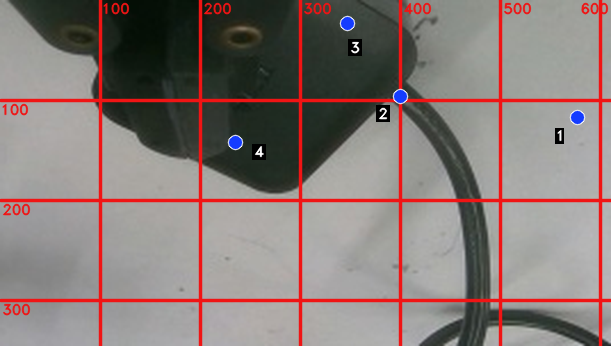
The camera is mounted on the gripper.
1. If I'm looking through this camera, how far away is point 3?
9.8 centimetres
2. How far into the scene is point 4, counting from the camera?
12.1 centimetres
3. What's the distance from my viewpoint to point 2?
15.2 centimetres
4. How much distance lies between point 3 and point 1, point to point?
12.0 centimetres
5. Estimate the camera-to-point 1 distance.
18.3 centimetres
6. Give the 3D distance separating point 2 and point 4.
5.7 centimetres
